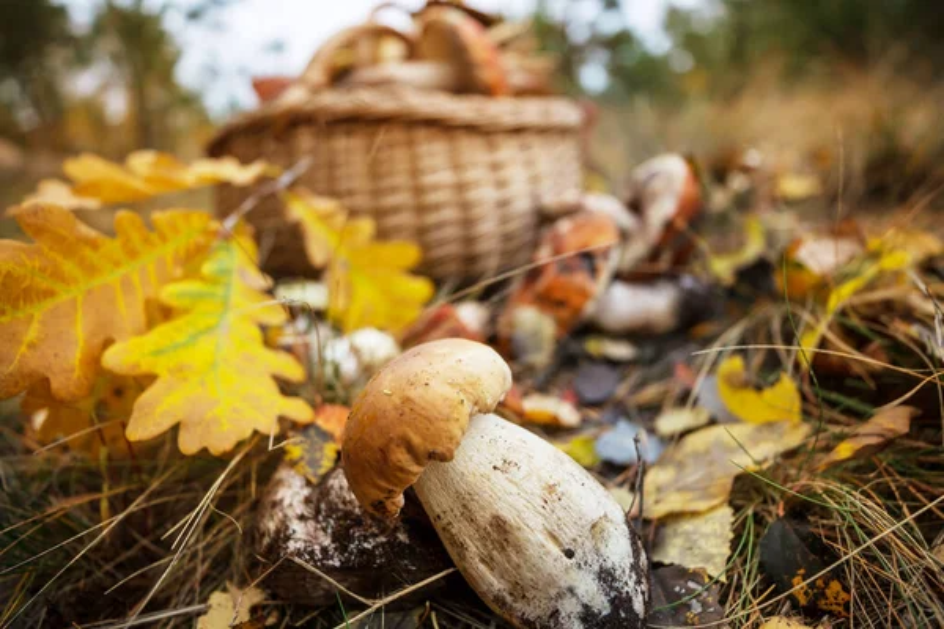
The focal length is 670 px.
How far is the mushroom cap @ (417, 417) from me, looking through this camera? Report lengths in inches.
9.4 in.
Check: the small mushroom @ (567, 271) nearer than 34 in to camera? Reply YES or NO.
YES.
distance from camera to the point at (562, 508)? Report lengths in inches.
10.1 in.
How far back from the lens is the yellow oak leaf @ (143, 176)? Report lengths in inches.
14.5 in.
